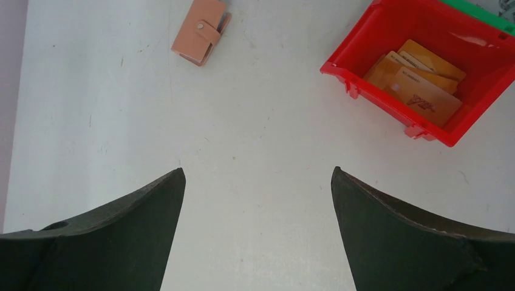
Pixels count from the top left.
I need to know whether the red bin at (359, 42) is less than 10 cm from the hand's fingertips. Return a boolean. False
lateral offset of the tan cards at (425, 97) from the gripper fingers? Roughly is fine. 22 cm right.
What's the remaining forward stroke to the tan cards at (425, 97)? Roughly is fine. ~18 cm.
